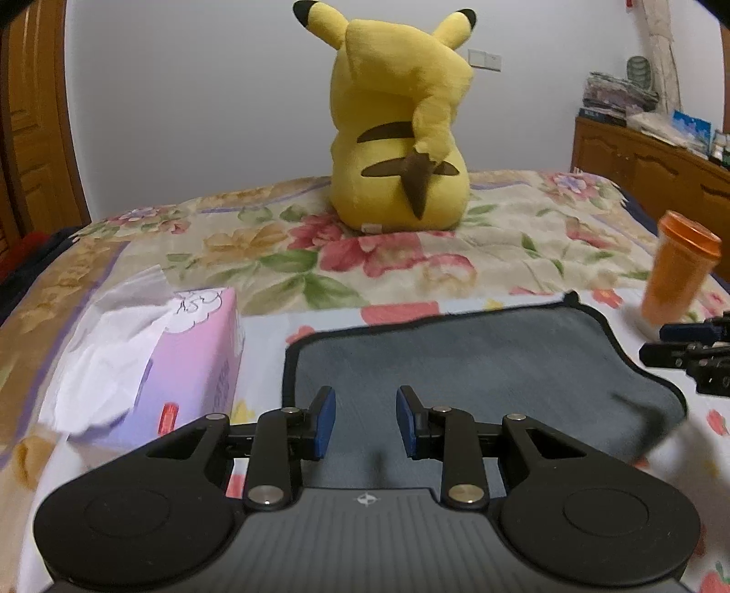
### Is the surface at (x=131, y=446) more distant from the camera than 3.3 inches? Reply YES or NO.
YES

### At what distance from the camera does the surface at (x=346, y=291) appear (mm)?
399 millimeters

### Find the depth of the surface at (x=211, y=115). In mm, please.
1164 millimeters

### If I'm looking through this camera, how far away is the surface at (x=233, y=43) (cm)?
98.8 centimeters

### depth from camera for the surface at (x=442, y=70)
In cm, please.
37.5 centimeters

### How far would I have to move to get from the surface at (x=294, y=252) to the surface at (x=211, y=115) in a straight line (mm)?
1191 millimeters

